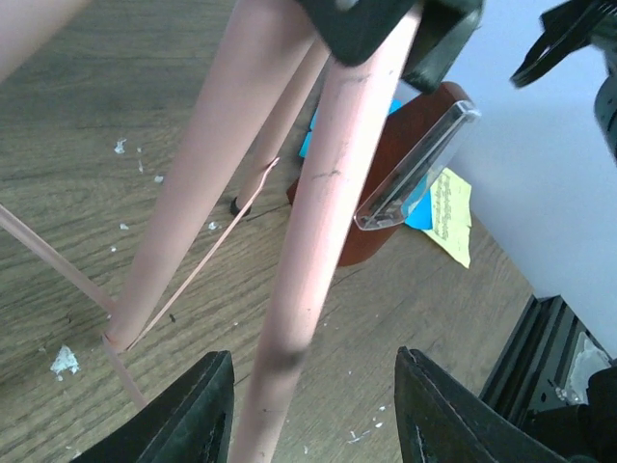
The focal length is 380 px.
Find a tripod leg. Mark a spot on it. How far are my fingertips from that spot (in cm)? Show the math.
Where the fingertips would meet: at (314, 372), depth: about 9.5 cm
Tripod leg: at (359, 94), depth: about 6.7 cm
Forward = object depth - fingertip depth = 6.7 - 9.5 = -2.8 cm
Right of the fingertips: about 0.8 cm
Down from the fingertips: about -6.0 cm
Straight-line distance = sqrt(forward^2 + right^2 + down^2) = sqrt((-2.8)^2 + 0.8^2 + (-6.0)^2) = 6.7 cm
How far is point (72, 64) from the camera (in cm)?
37.2
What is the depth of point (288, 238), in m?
0.085
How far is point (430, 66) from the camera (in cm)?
8.2
